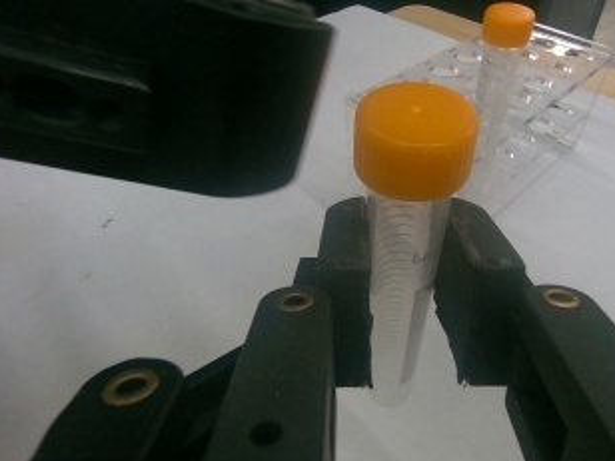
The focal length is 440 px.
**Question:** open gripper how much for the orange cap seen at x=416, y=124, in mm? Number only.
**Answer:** 18

